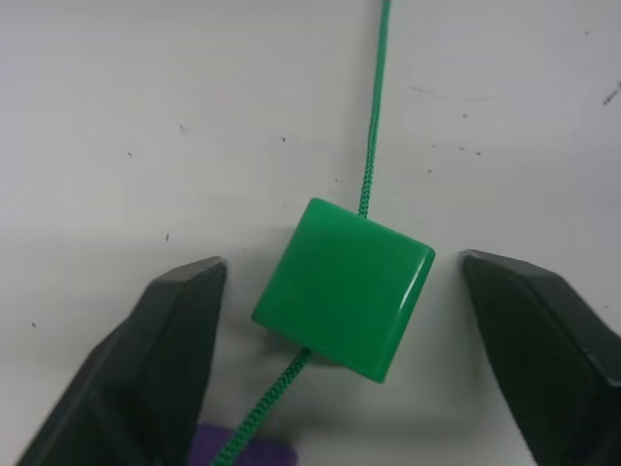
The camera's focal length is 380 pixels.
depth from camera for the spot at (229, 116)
Looks like 0.114 m.
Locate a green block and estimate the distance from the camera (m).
(343, 286), 0.080 m
